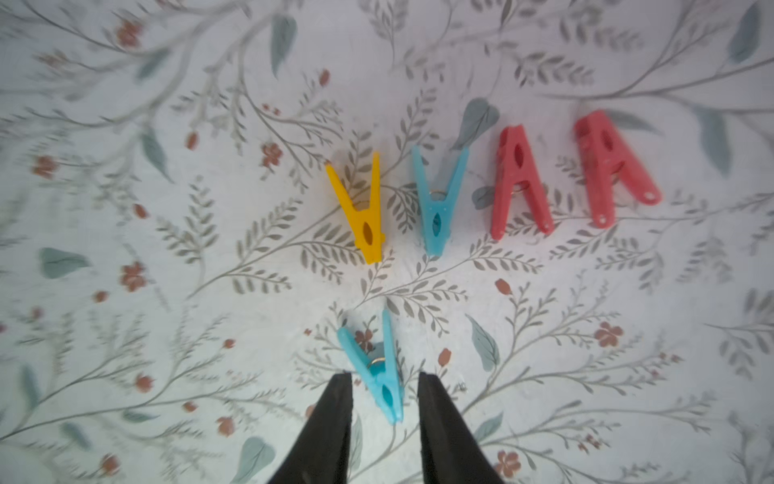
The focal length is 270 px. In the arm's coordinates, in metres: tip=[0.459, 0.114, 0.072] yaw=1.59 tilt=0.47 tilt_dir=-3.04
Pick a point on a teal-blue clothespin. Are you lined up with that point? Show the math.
Teal-blue clothespin: at (377, 368)
Going straight down, the gripper lands at: (389, 332)
Offset right in the picture ≈ -0.006 m
Offset up in the picture ≈ -0.019 m
Picture right, in the arm's axes = (cos(yaw), sin(yaw)) = (cos(1.59), sin(1.59)) = (-0.019, 1.000)
Picture up, in the arm's axes = (-sin(yaw), cos(yaw)) = (-1.000, -0.019)
Move = offset right × picture right + offset up × picture up = -0.006 × (-0.019, 1.000) + (-0.019) × (-1.000, -0.019) = (0.019, -0.006) m
New position = tip + move = (0.459, 0.114) + (0.019, -0.006) = (0.478, 0.108) m
Distance to move = √(0.019² + (-0.006)²) = 0.01992 m
Lined up (within 0.02 m)? 0.01992 < 0.02, so yes
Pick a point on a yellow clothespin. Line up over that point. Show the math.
Yellow clothespin: at (364, 209)
Going straight down, the gripper lands at: (389, 332)
Offset right in the picture ≈ -0.015 m
Offset up in the picture ≈ 0.065 m
Picture right, in the arm's axes = (cos(yaw), sin(yaw)) = (cos(1.59), sin(1.59)) = (-0.019, 1.000)
Picture up, in the arm's axes = (-sin(yaw), cos(yaw)) = (-1.000, -0.019)
Move = offset right × picture right + offset up × picture up = -0.015 × (-0.019, 1.000) + 0.065 × (-1.000, -0.019) = (-0.065, -0.016) m
New position = tip + move = (0.459, 0.114) + (-0.065, -0.016) = (0.394, 0.098) m
Distance to move = √((-0.065)² + (-0.016)²) = 0.067 m
Lined up before moving (within 0.02 m)? 0.067 ≥ 0.02, so no
